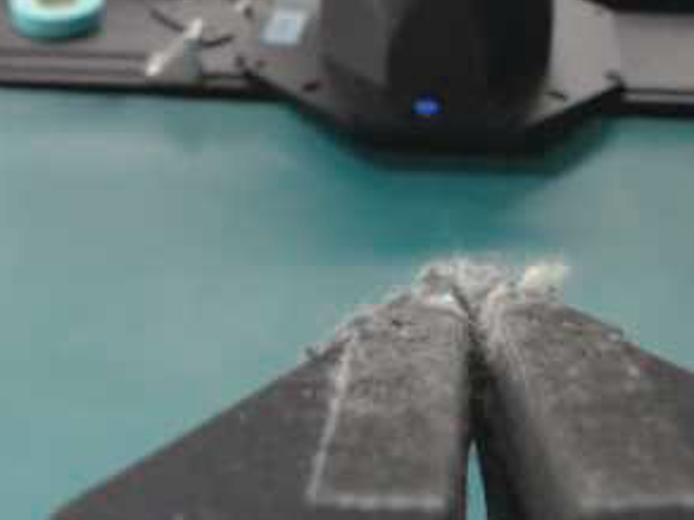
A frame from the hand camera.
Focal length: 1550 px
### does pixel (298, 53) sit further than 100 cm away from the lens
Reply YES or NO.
NO

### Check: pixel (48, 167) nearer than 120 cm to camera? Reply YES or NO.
YES

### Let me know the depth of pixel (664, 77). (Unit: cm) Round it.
82

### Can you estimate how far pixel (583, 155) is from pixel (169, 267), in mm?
217

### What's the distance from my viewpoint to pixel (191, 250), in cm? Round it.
68

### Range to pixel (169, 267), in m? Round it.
0.67

